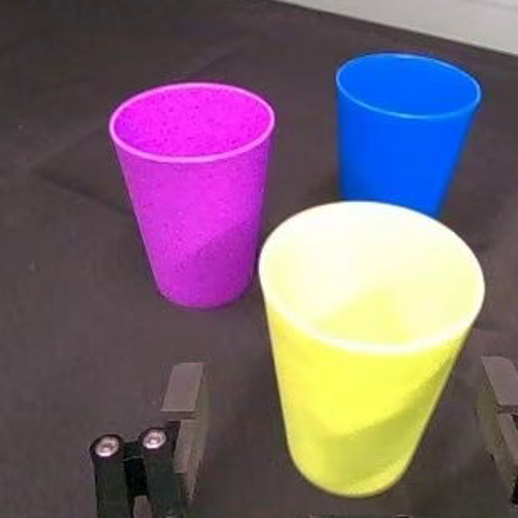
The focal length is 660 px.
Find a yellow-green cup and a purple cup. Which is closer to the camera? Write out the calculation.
Yellow-green cup: pixel (373, 288), depth ≈ 22.2 cm
Purple cup: pixel (191, 142), depth ≈ 29.2 cm
Compare the depths: 22.2 < 29.2
Closer to the camera: yellow-green cup
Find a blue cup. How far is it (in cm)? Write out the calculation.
Position in the image: (381, 167)
Edges: (338, 118), (462, 143)
Size in the image = √((462 - 338)² + (143 - 118)²) = 126 px
Physical size ≈ 5.4 cm
Depth = focal length × physical size / size in the image = 660 × 5.4 / 126 = 28.3 cm
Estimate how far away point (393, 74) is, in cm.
31.8
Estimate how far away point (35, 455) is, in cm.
22.6
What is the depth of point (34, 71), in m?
0.479
